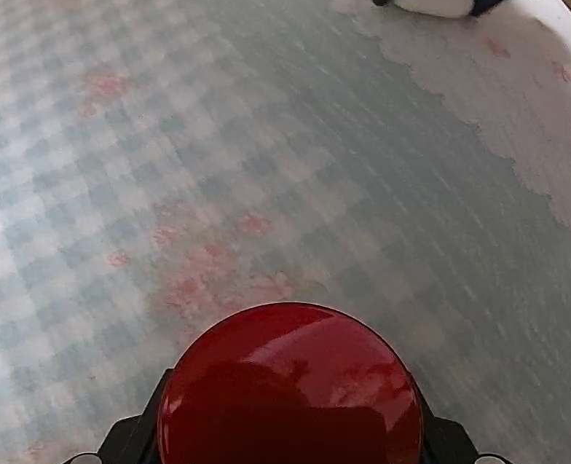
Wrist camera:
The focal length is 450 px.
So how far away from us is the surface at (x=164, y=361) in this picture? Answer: about 5.2in
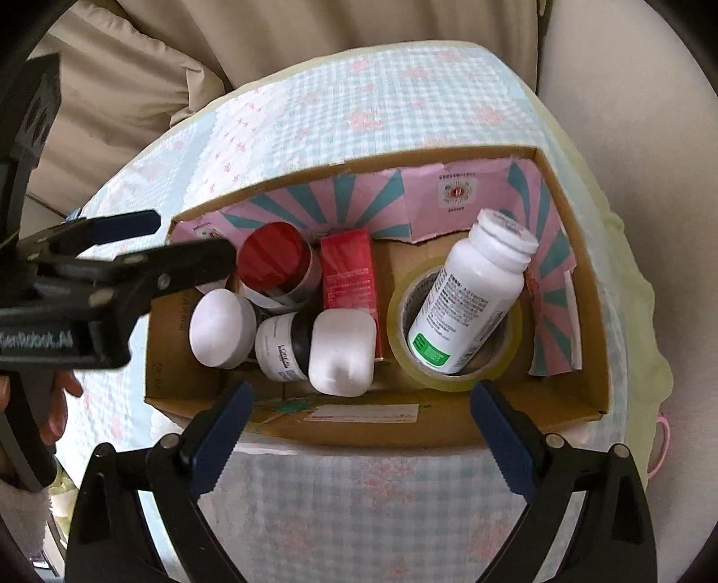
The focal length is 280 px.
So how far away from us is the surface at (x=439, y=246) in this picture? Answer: about 8.7in
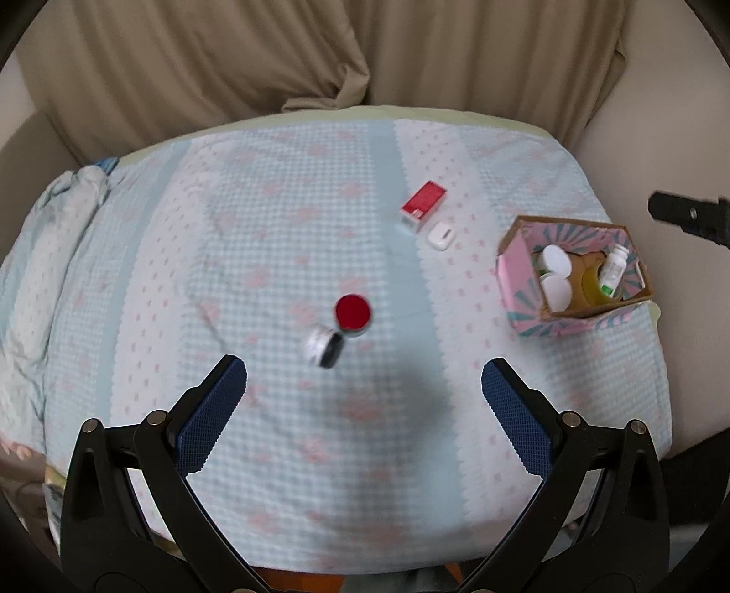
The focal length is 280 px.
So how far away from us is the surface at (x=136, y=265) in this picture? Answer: about 18.2in
